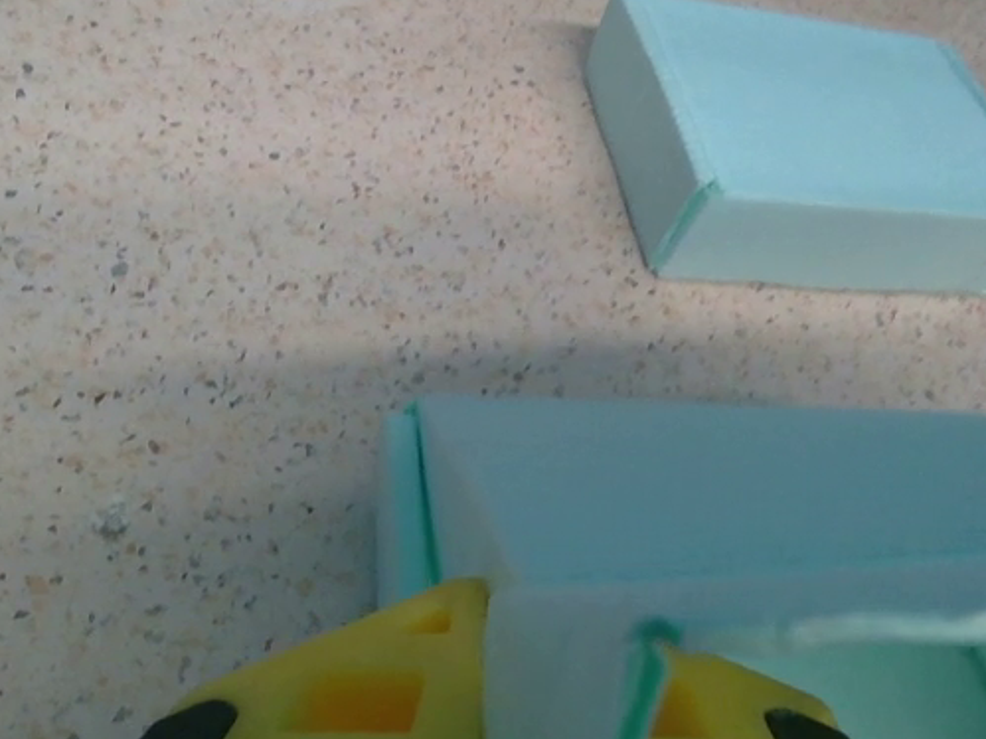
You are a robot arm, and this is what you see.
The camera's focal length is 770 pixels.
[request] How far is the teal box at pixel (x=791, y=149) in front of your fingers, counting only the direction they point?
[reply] around 185 mm
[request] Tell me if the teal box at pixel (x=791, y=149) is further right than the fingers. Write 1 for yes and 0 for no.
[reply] 1
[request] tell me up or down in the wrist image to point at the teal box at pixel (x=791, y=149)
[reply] up
